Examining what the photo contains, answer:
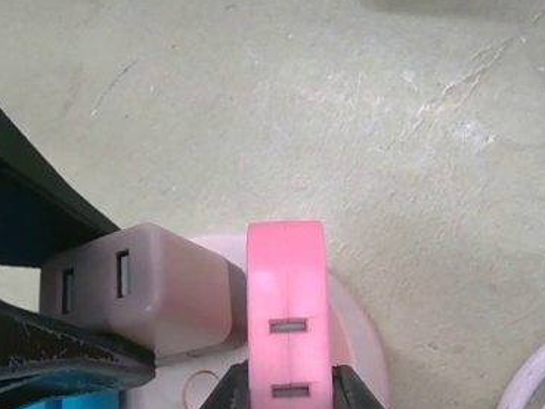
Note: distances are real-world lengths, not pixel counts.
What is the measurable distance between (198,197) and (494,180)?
0.108 meters

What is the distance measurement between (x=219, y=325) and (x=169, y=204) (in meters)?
0.091

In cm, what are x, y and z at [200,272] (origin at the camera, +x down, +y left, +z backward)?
(1.8, 1.9, -16.8)

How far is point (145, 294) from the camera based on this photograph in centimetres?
15.4

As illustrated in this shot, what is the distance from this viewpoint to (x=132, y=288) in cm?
15.6

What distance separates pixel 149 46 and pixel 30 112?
0.066 meters

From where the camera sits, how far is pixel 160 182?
0.837 ft

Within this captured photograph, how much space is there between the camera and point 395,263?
0.679 feet

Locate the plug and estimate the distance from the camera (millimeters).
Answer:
(138, 287), 155 millimeters

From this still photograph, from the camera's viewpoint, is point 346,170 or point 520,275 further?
point 346,170

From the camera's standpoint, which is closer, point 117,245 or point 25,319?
point 25,319

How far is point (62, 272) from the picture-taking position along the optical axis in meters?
0.167

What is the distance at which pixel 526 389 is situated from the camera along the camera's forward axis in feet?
0.584

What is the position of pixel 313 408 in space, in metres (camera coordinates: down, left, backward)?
(0.037, -0.007, -0.114)

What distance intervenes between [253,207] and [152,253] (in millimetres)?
81

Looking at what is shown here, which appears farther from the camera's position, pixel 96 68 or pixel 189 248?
pixel 96 68

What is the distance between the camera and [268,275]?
128mm

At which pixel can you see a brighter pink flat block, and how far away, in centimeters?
(285, 324), 12.4 centimeters

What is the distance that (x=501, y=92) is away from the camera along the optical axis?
0.679 ft
